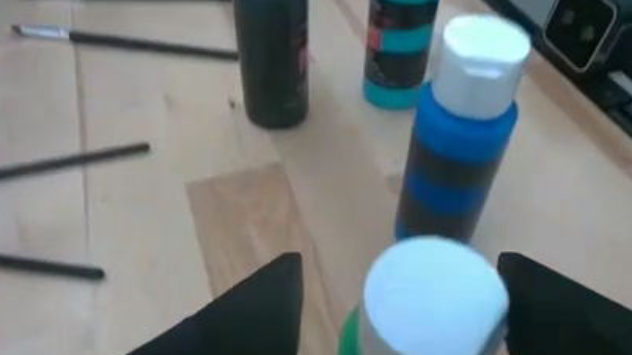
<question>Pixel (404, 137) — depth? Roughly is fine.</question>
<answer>27 cm</answer>
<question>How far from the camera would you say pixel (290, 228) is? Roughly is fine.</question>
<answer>23 cm</answer>
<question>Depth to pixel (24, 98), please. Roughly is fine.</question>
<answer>29 cm</answer>
